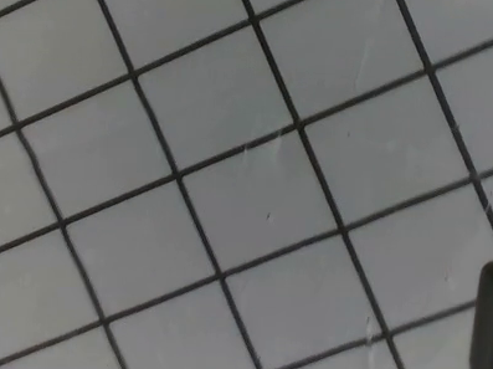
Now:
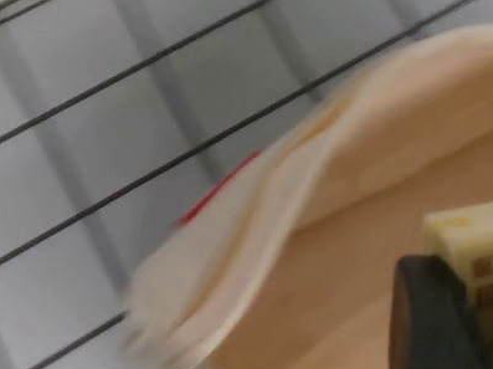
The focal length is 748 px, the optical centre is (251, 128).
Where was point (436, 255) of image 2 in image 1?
on the gripper
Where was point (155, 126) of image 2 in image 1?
out of view
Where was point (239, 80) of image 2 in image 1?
out of view
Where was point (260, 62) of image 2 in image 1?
out of view
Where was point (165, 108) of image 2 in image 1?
out of view
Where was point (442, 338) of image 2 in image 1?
on the gripper
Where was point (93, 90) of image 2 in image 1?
out of view
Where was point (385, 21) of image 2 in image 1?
out of view
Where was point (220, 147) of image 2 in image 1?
out of view
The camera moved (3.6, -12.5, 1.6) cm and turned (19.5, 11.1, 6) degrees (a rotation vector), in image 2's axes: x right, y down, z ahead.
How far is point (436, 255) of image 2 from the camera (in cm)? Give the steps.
In image 1: it moves with the camera, so can't triangulate
Depth by eye ≈ 11.2 cm
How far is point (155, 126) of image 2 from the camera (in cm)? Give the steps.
In image 1: out of view, so can't triangulate
Depth by eye ≈ 30.1 cm
